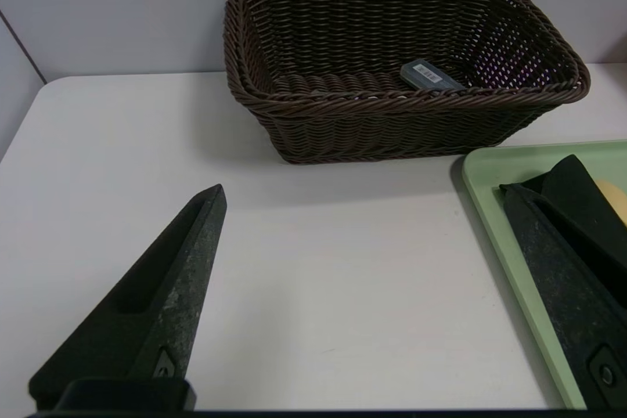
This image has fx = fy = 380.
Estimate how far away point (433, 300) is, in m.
0.287
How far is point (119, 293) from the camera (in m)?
0.076
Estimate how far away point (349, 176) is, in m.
0.357
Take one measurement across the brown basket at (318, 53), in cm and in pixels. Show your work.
Actual size ≈ 28.7 cm
Opposite edges: (228, 81), (589, 81)
Size in the image = 589 − 228 = 361 px
